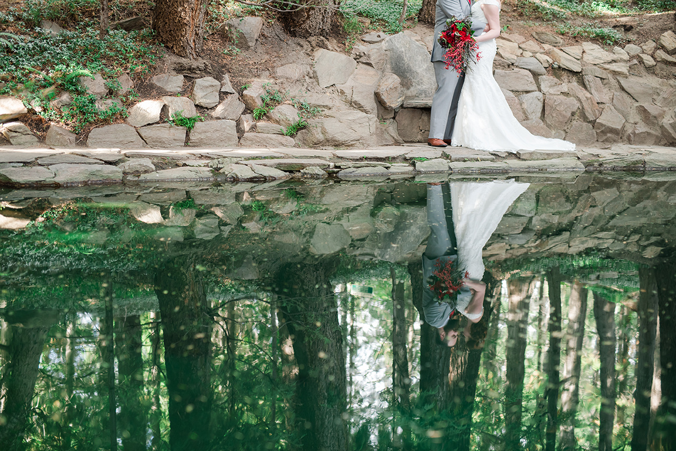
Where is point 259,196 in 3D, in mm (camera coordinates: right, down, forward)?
(-891, -334, 5777)

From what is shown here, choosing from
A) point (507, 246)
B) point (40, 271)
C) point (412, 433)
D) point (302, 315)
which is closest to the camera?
point (412, 433)

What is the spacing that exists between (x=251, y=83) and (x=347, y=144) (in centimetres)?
189

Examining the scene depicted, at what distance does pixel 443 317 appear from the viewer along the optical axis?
2740 millimetres

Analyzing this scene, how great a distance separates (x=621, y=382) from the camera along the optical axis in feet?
7.31

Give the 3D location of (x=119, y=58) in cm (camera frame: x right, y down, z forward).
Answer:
(-342, -261, 791)

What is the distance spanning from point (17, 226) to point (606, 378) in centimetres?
433

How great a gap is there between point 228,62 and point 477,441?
8009mm

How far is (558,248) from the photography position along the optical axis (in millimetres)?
3934

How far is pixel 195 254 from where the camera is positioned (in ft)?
12.1

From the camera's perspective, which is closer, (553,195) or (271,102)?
(553,195)

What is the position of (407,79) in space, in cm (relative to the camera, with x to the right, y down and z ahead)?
(124, -262, 909)

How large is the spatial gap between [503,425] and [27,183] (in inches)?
233

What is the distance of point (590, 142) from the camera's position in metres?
9.43

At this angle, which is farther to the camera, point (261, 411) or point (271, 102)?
point (271, 102)

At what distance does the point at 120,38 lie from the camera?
814cm

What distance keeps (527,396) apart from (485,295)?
0.93 m

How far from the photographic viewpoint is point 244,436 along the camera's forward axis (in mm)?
1895

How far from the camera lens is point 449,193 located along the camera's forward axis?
5.93 m

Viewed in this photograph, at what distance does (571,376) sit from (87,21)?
9273 millimetres

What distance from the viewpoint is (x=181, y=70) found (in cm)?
804

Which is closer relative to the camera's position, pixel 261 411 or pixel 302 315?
pixel 261 411

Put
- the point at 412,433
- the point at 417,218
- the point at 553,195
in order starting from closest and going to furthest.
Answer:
the point at 412,433
the point at 417,218
the point at 553,195
